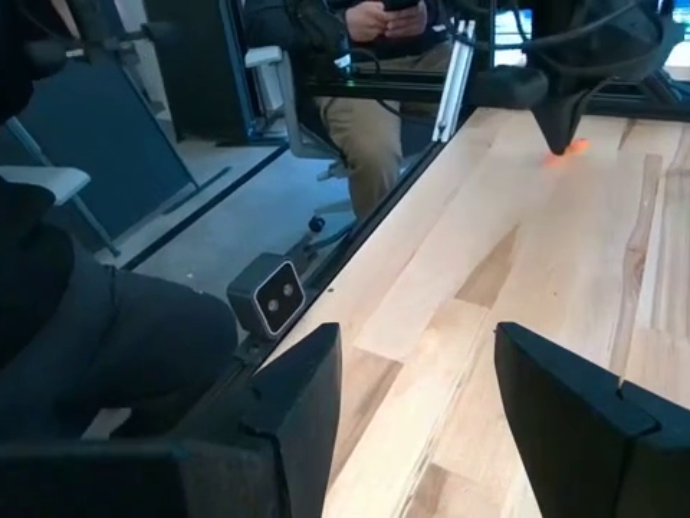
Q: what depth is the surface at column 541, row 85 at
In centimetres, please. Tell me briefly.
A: Around 33 centimeters.
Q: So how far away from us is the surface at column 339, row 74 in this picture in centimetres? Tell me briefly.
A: 75 centimeters, roughly.
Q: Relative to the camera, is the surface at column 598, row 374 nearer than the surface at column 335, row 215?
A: yes
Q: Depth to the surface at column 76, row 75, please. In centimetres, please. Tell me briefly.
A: The surface at column 76, row 75 sits about 197 centimeters away.
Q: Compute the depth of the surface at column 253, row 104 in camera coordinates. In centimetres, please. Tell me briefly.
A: It's 284 centimeters away.
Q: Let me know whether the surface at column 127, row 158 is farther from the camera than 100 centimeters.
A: yes
